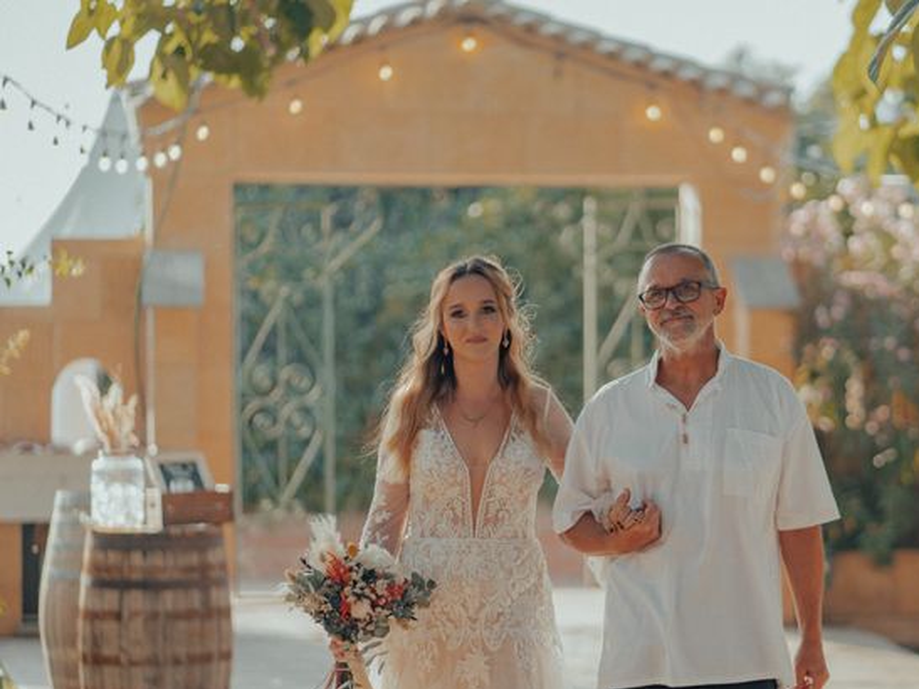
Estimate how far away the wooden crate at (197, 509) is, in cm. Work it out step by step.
Opposite edges: (162, 507), (234, 507)
Physical size ~ 28.7 cm
Apparent size = 234 - 162 = 72 px
Focal length ~ 2150 px
Depth = focal length * physical size / apparent size = 2150 * 28.7 / 72 = 857.0 cm
